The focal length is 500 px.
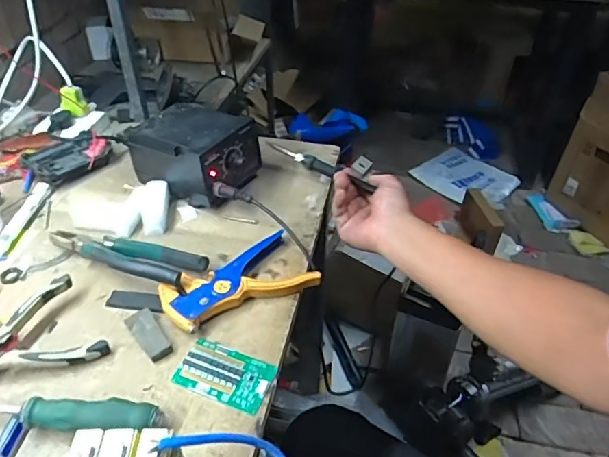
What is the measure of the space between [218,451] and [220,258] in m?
0.229

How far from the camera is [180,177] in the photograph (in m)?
0.648

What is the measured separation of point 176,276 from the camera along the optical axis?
528 millimetres

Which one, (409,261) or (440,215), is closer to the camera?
(409,261)

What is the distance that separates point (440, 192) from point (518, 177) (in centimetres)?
29.9

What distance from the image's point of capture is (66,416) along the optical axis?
0.427 m

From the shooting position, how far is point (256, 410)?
460mm

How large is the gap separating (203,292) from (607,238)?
1547 millimetres

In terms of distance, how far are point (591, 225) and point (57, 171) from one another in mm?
1619

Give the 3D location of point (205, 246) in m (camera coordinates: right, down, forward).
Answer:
(-0.120, 0.021, 0.609)

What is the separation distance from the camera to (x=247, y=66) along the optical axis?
1.313 m

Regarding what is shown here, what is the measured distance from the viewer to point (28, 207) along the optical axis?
0.653 m

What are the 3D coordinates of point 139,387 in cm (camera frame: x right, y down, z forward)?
(-15.6, 15.0, 47.7)

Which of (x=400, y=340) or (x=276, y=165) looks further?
(x=400, y=340)

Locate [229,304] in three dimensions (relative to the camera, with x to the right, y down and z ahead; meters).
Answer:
(-0.079, 0.080, 0.533)

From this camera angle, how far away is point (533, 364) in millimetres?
466

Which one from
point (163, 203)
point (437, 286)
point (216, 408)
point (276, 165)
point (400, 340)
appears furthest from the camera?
point (400, 340)

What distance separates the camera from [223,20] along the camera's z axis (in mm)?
1183

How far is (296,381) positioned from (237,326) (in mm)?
691

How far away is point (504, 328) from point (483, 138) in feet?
5.632

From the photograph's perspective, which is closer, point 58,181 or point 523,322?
point 523,322

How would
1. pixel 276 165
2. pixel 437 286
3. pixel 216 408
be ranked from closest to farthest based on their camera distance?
1. pixel 216 408
2. pixel 437 286
3. pixel 276 165

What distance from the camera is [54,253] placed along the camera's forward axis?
601 mm
